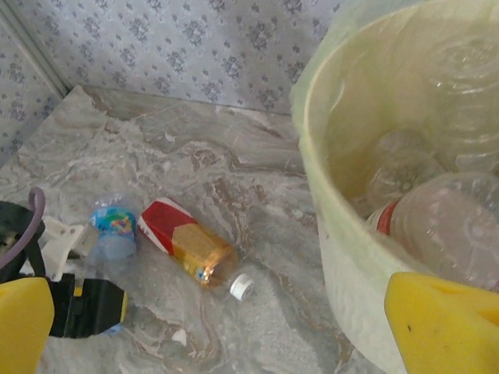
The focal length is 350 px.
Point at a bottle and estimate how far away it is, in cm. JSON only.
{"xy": [208, 258], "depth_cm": 43.5}
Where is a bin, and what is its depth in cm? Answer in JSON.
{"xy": [363, 88], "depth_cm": 28.5}
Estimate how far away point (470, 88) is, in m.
0.294
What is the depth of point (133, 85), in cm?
77.5
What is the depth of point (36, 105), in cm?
84.3
